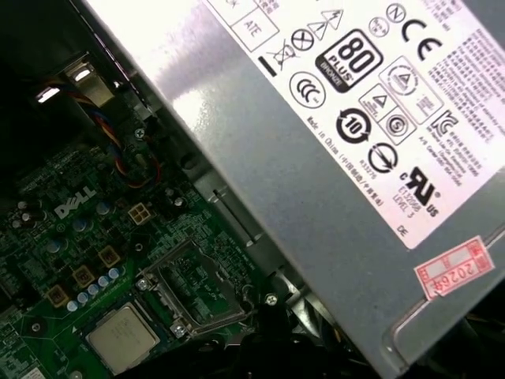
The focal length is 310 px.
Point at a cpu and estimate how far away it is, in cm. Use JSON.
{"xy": [122, 339], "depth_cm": 18.3}
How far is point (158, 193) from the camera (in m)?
0.194
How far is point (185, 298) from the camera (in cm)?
19.1
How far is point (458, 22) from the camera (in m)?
0.063
